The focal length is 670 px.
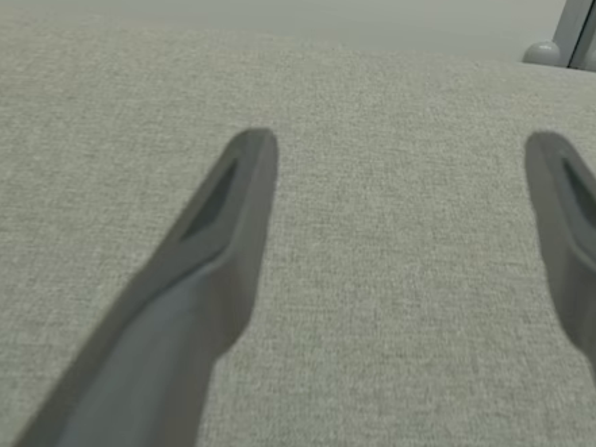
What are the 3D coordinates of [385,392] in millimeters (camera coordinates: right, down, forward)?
(27, 51, 211)

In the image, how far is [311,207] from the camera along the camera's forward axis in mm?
268

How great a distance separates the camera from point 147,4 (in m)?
0.68

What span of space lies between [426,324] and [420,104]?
0.470ft

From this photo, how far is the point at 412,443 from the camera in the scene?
0.20 metres

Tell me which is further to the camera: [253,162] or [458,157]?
[458,157]

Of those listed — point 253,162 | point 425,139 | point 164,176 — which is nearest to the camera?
point 253,162

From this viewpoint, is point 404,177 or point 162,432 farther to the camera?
point 404,177

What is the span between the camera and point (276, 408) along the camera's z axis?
20.7 centimetres

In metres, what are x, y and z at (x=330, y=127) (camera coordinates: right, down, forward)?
(0.015, -0.045, 0.311)

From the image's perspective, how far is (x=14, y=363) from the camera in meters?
0.22

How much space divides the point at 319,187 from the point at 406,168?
0.04 m

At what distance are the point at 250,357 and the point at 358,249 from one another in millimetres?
58

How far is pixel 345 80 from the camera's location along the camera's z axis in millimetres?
351

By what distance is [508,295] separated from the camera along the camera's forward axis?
9.39 inches

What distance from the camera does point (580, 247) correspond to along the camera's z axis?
7.8 cm

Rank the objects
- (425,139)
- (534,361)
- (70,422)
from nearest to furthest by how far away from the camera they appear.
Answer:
(70,422), (534,361), (425,139)

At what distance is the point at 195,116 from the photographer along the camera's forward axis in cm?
31.1

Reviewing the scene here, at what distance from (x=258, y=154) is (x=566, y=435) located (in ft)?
0.51

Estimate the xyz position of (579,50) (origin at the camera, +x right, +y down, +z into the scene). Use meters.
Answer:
(0.313, -0.190, 0.685)

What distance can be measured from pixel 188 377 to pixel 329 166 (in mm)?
216

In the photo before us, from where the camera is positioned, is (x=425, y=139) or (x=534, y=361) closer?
(x=534, y=361)
